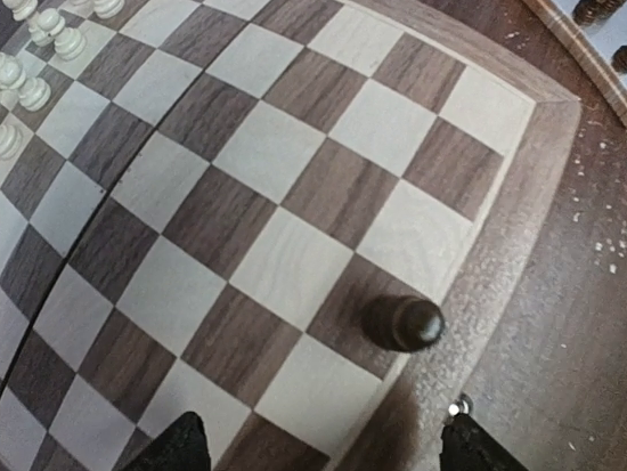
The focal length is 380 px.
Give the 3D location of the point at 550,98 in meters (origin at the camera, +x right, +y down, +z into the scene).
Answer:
(0.101, -0.059, 0.136)

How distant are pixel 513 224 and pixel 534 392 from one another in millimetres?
73

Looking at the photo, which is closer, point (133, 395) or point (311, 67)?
point (133, 395)

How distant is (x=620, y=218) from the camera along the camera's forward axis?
0.148 metres

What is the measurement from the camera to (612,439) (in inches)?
4.92

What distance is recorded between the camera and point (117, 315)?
12.1 cm

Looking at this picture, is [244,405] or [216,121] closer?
[244,405]

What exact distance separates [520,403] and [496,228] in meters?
0.075

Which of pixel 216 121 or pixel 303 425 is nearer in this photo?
pixel 303 425

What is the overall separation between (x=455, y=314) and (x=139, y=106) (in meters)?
0.142

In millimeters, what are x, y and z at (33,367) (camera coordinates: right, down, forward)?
(-109, 51, 116)

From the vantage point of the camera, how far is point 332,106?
0.136 meters

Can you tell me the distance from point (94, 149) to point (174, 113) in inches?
1.46

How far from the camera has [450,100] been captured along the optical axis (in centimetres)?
13.6

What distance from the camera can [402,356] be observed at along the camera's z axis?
0.116 metres

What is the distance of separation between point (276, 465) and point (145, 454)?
0.054 m

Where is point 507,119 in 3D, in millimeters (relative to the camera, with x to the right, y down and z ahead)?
(76, -46, 134)

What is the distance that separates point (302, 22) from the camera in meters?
0.145

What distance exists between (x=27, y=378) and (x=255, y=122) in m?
0.135

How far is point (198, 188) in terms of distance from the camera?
5.12 inches

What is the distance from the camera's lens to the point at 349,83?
0.452ft
